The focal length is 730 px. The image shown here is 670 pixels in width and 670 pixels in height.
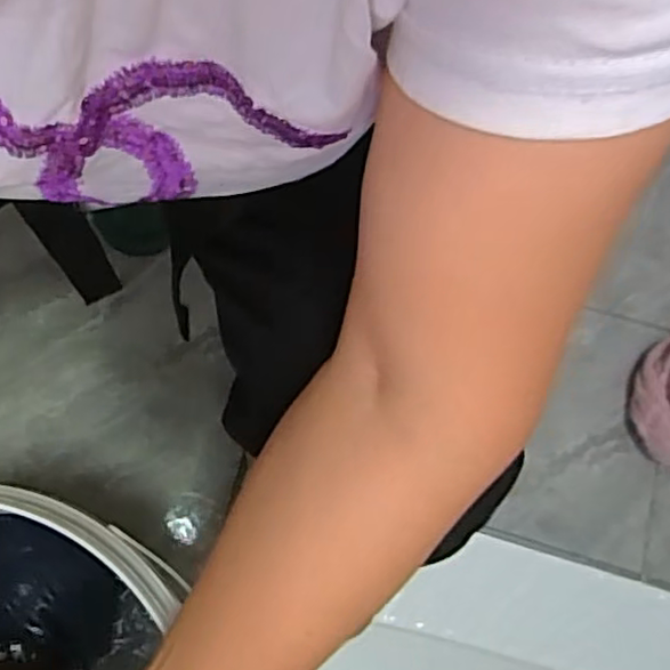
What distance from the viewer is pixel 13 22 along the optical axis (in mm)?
200

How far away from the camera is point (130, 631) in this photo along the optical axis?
532mm

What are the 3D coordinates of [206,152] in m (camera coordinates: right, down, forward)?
(-0.051, -0.068, 0.266)

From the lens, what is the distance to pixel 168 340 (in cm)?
74.3

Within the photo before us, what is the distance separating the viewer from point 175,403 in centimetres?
73.1

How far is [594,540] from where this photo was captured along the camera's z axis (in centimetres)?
77.7

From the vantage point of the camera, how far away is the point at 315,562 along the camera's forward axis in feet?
0.852

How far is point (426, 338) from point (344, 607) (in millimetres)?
103

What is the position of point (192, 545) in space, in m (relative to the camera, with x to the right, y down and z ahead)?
(-0.147, 0.205, 0.699)

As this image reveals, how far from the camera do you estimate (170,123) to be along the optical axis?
0.249 meters

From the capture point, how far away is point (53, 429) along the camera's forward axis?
699 millimetres

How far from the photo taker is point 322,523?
0.846ft

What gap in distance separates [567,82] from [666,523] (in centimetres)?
70.9

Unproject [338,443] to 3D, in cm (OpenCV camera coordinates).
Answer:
(-0.3, 3.8, 26.1)
